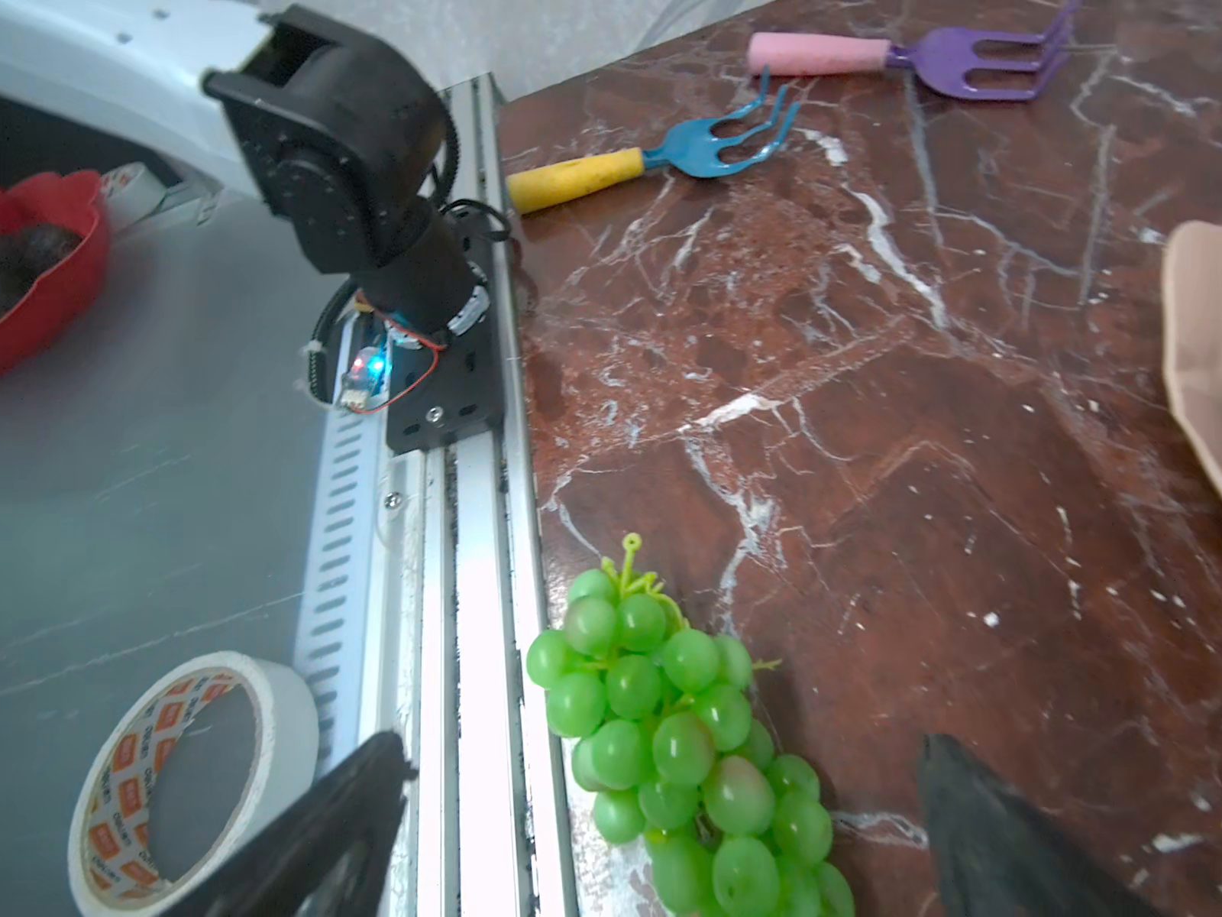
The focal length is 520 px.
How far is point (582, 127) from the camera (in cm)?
43.7
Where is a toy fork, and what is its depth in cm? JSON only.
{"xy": [690, 147], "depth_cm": 37.8}
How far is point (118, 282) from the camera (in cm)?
48.5
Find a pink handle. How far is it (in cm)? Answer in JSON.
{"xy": [796, 55], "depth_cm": 38.9}
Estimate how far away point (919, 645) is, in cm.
20.3
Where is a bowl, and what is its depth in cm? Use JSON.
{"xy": [48, 199], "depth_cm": 48.6}
